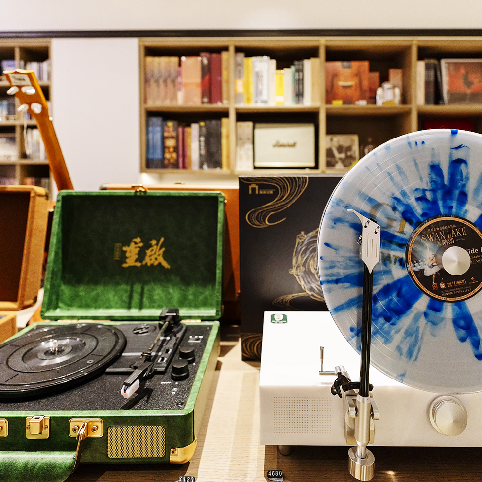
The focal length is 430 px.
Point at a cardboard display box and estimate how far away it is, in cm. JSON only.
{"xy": [279, 249], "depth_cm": 78.0}
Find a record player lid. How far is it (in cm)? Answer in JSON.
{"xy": [134, 256], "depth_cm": 89.6}
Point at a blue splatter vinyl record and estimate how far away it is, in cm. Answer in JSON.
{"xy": [453, 259], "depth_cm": 52.3}
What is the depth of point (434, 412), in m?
0.536
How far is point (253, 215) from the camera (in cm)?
77.8
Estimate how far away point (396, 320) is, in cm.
53.0
